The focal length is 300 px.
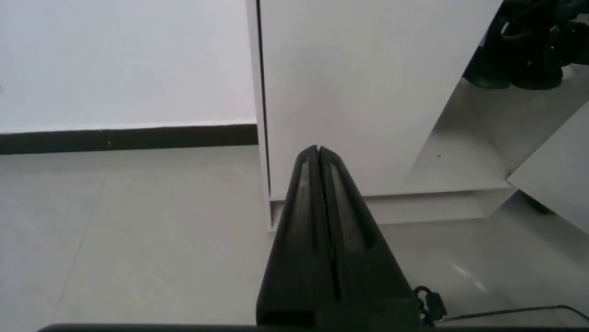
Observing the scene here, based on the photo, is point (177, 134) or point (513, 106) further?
point (177, 134)

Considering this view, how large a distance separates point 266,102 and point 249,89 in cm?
29.4

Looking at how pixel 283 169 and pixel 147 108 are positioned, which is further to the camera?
pixel 147 108

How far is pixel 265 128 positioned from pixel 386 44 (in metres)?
0.163

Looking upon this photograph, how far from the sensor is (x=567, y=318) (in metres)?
0.548

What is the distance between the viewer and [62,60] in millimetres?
540

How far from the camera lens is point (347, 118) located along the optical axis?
14.78 inches

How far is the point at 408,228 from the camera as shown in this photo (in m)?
0.631

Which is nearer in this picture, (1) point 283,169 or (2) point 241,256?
(1) point 283,169

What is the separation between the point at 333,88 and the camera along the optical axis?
0.338 meters

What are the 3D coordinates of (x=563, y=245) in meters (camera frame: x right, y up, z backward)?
(0.560, -0.165, -0.629)

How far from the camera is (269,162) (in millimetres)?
425

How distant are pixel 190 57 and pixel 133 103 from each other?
167 millimetres

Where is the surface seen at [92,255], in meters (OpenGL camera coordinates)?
(-0.381, -0.168, -0.564)

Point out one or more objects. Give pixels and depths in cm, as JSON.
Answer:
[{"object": "cabinet", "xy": [369, 74], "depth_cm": 32.9}, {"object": "slippers", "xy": [521, 55], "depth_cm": 35.0}]

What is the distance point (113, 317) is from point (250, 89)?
1.564 feet

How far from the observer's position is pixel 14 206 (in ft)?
2.008

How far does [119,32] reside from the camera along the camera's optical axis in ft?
1.687
